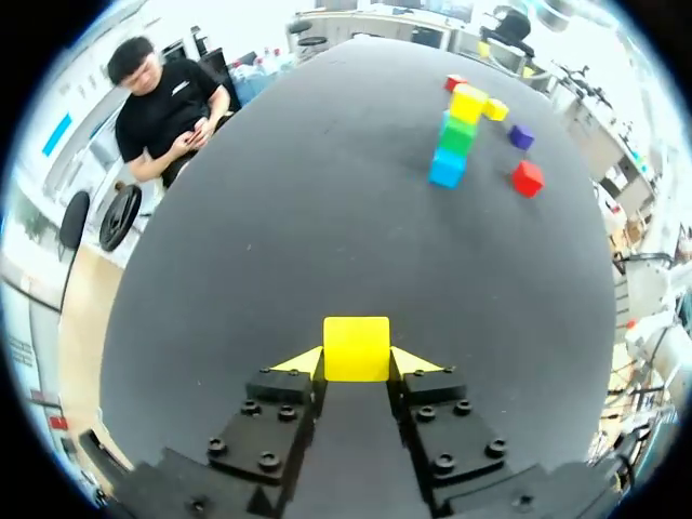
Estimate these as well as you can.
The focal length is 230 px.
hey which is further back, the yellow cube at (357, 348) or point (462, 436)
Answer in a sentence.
Checking the yellow cube at (357, 348) against point (462, 436), the farther from the camera turns out to be the yellow cube at (357, 348).
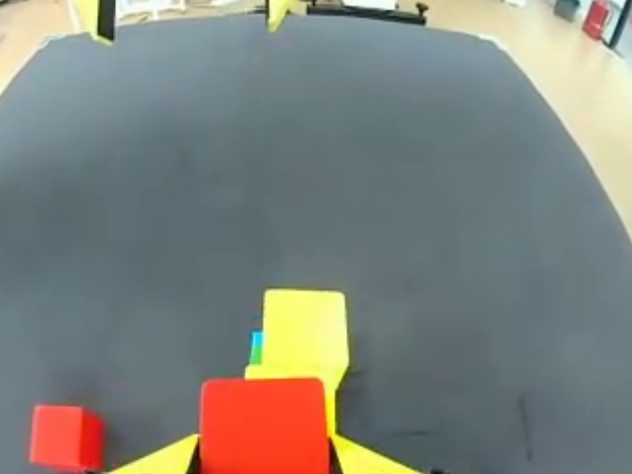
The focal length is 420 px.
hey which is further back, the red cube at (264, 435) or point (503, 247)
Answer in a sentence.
Checking the red cube at (264, 435) against point (503, 247), the farther from the camera turns out to be point (503, 247).
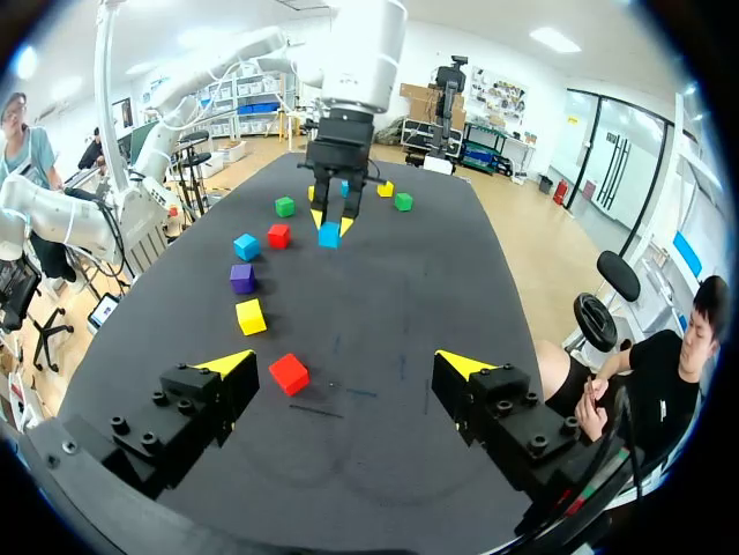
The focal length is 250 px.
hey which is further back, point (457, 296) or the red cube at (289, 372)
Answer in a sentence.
Checking point (457, 296) against the red cube at (289, 372), the farther from the camera turns out to be point (457, 296).
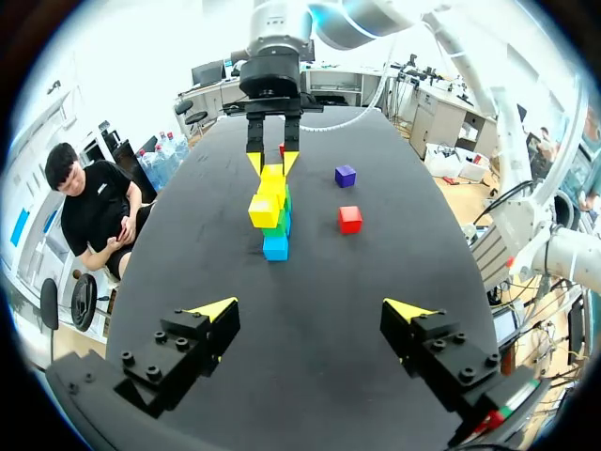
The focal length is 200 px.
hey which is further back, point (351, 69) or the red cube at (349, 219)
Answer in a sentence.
Checking point (351, 69) against the red cube at (349, 219), the farther from the camera turns out to be point (351, 69).
